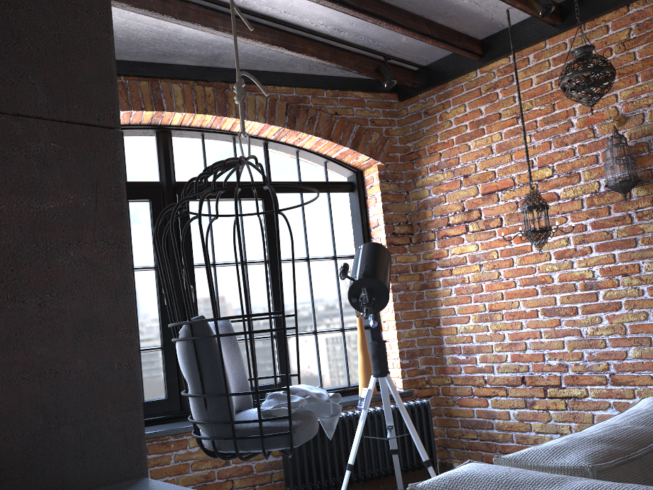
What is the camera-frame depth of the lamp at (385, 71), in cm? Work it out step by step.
Opposite edges: (384, 56), (388, 90)
Real size across the view ≈ 21.8 cm
Size in the image = sqrt((388 - 384)^2 + (90 - 56)^2) = 34 px
Focal length ≈ 630 px
Depth = focal length * real size / size in the image = 630 * 21.8 / 34 = 403.9 cm
